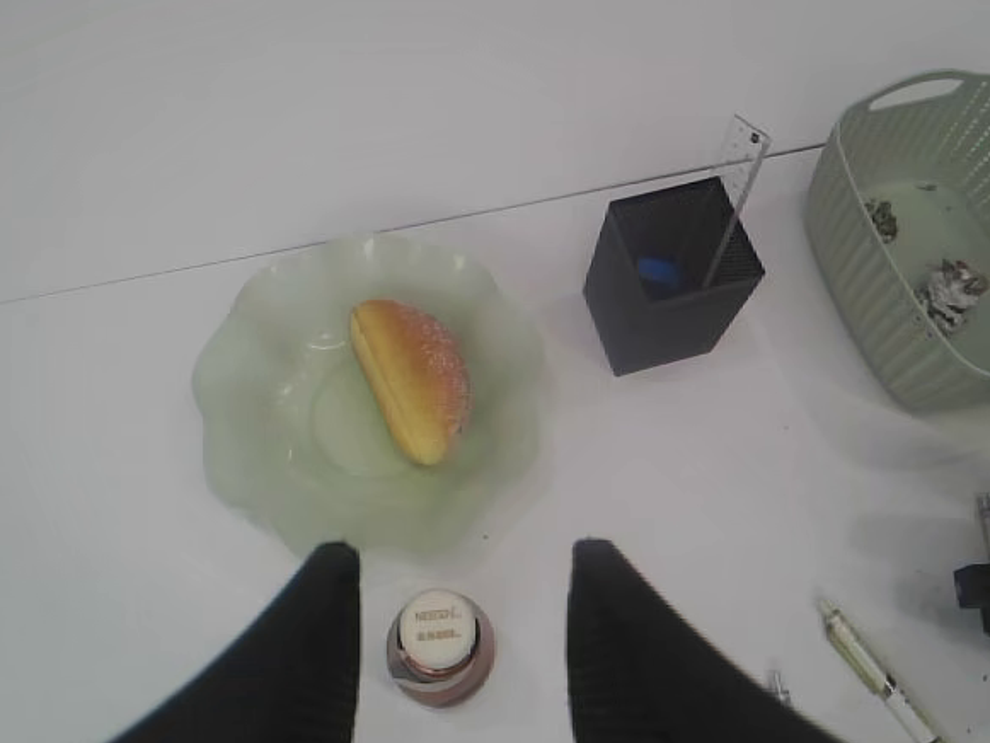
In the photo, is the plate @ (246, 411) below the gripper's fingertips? No.
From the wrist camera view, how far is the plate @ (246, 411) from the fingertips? That's about 42.7 cm.
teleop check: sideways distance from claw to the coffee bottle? It's 0.8 cm to the left.
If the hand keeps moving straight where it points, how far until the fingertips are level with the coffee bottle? Around 18.6 cm to go.
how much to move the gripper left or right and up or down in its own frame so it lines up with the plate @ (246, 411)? The gripper should go 13.3 cm to the left and 13.4 cm down.
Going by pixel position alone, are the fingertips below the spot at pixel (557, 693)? No.
